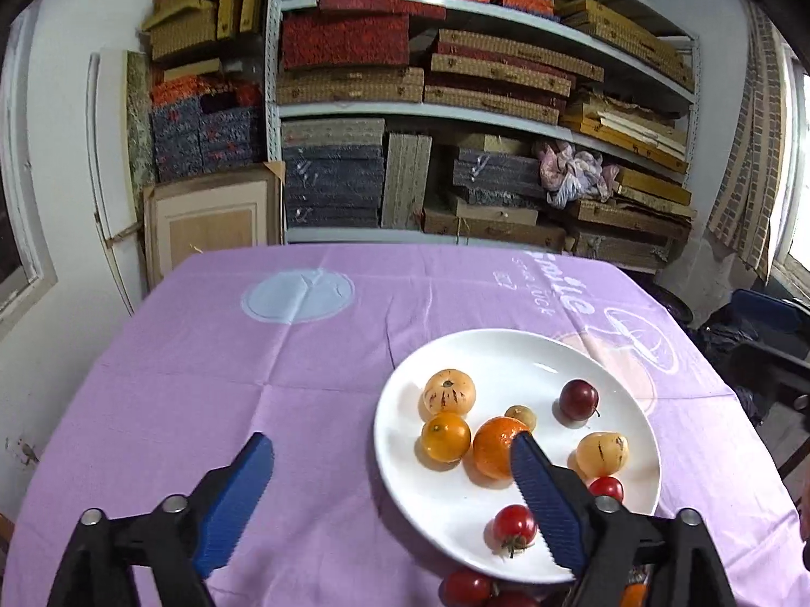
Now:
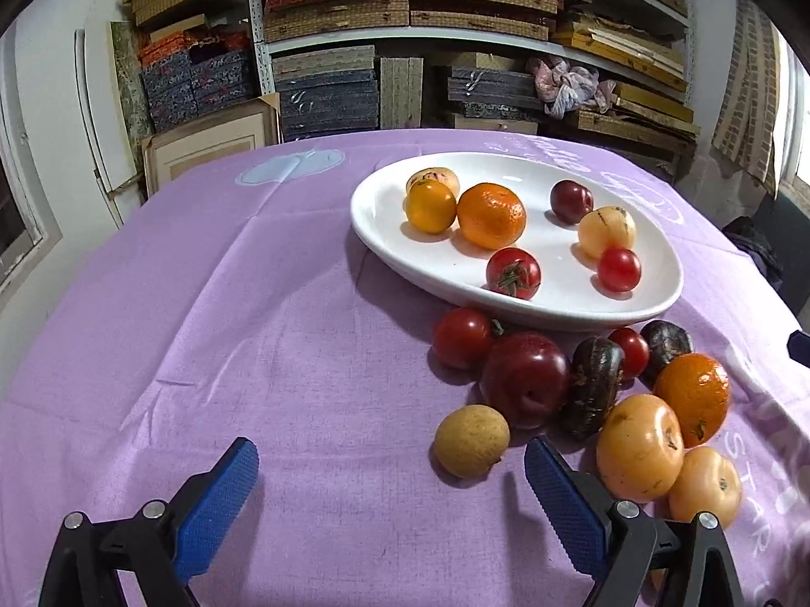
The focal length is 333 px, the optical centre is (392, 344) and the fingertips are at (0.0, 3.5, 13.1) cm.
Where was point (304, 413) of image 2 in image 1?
out of view
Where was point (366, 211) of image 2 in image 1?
[388, 433]
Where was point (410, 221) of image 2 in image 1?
[426, 450]
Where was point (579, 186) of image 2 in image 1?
[589, 386]
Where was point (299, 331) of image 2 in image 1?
[335, 563]
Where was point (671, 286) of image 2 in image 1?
[648, 505]
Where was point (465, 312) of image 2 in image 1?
[471, 575]
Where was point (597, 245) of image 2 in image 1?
[591, 471]
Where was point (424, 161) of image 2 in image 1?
[440, 352]
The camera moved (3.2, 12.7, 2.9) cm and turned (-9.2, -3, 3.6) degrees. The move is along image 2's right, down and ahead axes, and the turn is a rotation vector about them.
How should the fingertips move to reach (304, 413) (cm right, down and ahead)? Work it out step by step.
Same point in image 1: out of view, so can't triangulate
Estimated depth: about 15.1 cm
Right of the camera: about -4.2 cm
Down from the camera: about 3.3 cm
Offset = (right, down, depth) - fingertips = (-4.2, 3.3, 15.1) - (0.0, 3.5, 13.1) = (-4.2, -0.2, 2.0) cm
Between the fingers? no
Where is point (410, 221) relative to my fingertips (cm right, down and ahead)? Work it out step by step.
Same point in image 1: (426, 450)
Lens distortion: small
With the camera's turn undone = (426, 450) rotated by (9.2, 3, -3.6) degrees = (447, 391)
Disparity in y = 391 - 221 = 170 px
Pixels from centre = 391 - 344 = 47 px
Depth = (focal length * move down - pixels from centre * move ahead) / disparity = (333 * 12.7 - 47 * 2.9) / 170 = (4229.1 - 136.3) / 170 = 4092.8 / 170 = 24.1 cm
Right of the camera: about 1.3 cm
Down from the camera: about -9.3 cm
Offset = (right, down, depth) - fingertips = (1.3, -9.3, 24.1) - (0.0, 3.5, 13.1) = (1.3, -12.8, 11.0) cm
Between the fingers? no
